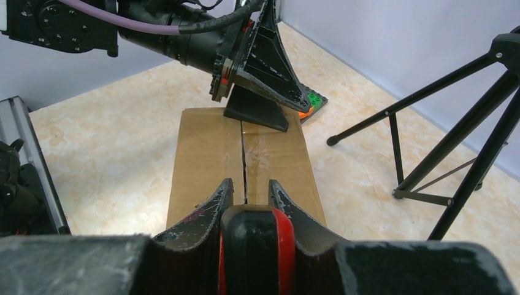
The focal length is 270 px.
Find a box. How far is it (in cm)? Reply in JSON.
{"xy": [228, 147], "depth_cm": 29.8}
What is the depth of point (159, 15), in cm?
25.1
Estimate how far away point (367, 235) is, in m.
0.430
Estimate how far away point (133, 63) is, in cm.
67.9
